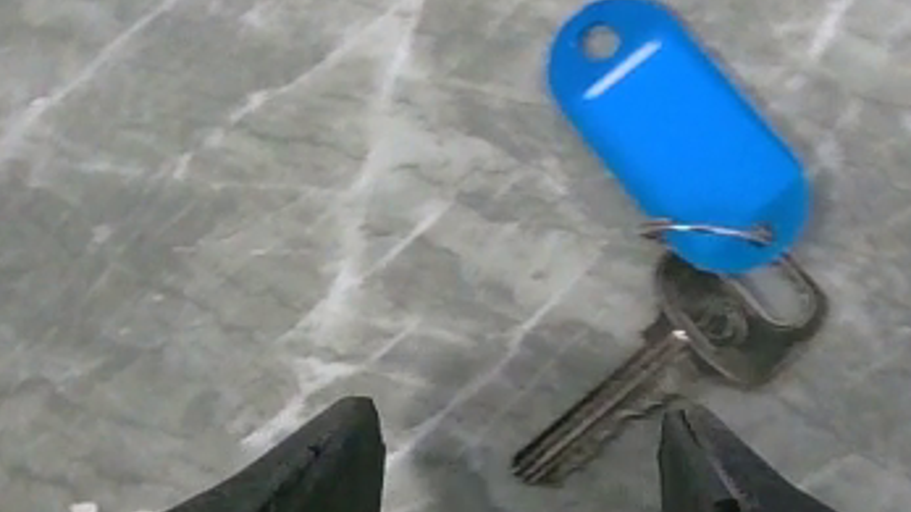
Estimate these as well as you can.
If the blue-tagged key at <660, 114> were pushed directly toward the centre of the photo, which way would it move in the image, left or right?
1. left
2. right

1

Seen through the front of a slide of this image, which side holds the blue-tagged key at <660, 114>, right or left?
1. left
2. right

2

